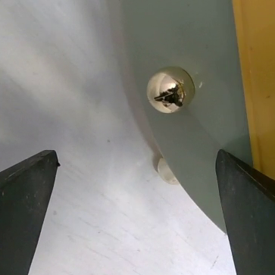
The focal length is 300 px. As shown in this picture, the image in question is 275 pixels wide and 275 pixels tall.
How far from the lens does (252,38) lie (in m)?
0.096

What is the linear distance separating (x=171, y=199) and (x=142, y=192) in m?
0.035

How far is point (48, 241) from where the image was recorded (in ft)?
0.599

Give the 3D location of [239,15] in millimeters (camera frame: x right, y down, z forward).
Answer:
(34, -41, 95)

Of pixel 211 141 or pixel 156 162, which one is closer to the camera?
pixel 211 141

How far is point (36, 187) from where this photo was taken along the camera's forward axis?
0.422 ft

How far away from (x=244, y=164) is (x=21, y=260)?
0.315 feet

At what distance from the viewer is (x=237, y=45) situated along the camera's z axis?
108 millimetres

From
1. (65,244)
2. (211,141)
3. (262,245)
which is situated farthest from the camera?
(65,244)

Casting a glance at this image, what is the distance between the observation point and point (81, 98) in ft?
0.588

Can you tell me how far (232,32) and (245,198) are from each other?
61 mm

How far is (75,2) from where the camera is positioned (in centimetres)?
16.6

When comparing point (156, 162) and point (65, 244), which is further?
point (156, 162)

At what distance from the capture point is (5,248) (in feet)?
0.335

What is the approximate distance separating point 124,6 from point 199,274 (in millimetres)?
263

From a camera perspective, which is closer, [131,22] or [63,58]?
[131,22]

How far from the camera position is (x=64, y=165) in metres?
0.180

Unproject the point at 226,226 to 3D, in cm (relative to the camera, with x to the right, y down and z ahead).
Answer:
(4.0, 4.0, 13.1)

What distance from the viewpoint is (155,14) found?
13.2 cm

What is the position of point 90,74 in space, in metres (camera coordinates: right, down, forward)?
(-0.028, -0.038, 0.180)

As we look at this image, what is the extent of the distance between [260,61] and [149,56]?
2.45 inches

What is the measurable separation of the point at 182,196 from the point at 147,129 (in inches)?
2.97

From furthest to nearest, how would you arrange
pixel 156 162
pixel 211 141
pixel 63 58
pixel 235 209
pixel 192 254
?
1. pixel 192 254
2. pixel 156 162
3. pixel 63 58
4. pixel 211 141
5. pixel 235 209
